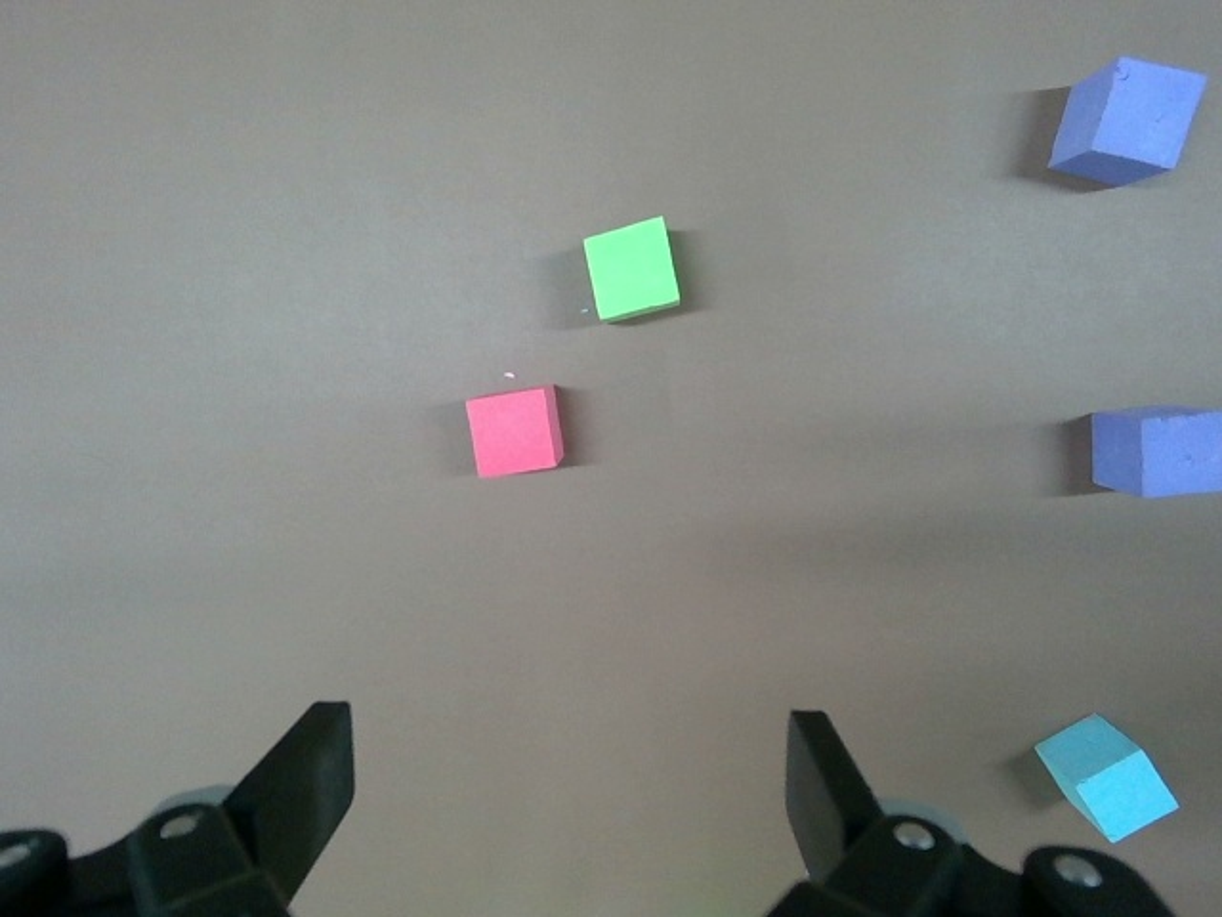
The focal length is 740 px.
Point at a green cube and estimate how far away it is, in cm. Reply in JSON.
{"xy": [631, 268], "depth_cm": 54.1}
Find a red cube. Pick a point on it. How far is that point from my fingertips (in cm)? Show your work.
Where the fingertips would meet: pixel (570, 746), depth ≈ 16.4 cm
Red cube: pixel (512, 430), depth ≈ 56.6 cm
Ahead = object depth - fingertip depth = 56.6 - 16.4 = 40.2 cm
Right of the fingertips ≈ -6.9 cm
Down from the fingertips ≈ -9.0 cm
Total distance = √(ahead² + right² + down²) = √(40.2² + (-6.9)² + (-9.0)²) = 41.8 cm
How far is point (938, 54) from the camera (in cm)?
55.7
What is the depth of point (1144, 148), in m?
0.506
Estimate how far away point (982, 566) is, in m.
0.612
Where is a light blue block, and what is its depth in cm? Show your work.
Location: (1106, 778)
Edges: (1070, 802), (1143, 750)
Size in pixels = √((1143 - 1070)² + (802 - 750)²) = 90 px
True size ≈ 6.8 cm
Depth = focal length · true size / size in pixels = 740 · 6.8 / 90 = 55.9 cm
